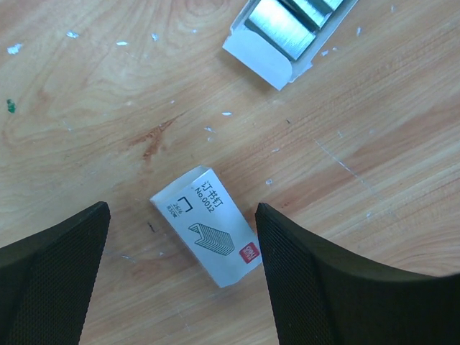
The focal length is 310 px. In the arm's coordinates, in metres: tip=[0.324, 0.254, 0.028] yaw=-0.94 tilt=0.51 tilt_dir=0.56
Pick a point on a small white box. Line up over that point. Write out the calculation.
Small white box: pixel (195, 204)
Going straight down, the gripper lands at: (181, 211)
Offset right in the image: about 0.006 m
Offset up in the image: about 0.009 m
Image right, in the arm's axes = (cos(yaw), sin(yaw)) = (cos(-0.94), sin(-0.94)) = (0.590, -0.808)
Image up, in the arm's axes = (-sin(yaw), cos(yaw)) = (0.808, 0.590)
Move = offset right * image right + offset up * image up = 0.006 * (0.590, -0.808) + 0.009 * (0.808, 0.590) = (0.011, 0.000) m
Goal = tip + move = (0.324, 0.254) + (0.011, 0.000) = (0.335, 0.254) m
Distance to move = sqrt(0.011^2 + 0.000^2) = 0.011 m
Lined up before the move (within 0.02 m)? 0.011 < 0.02, so yes
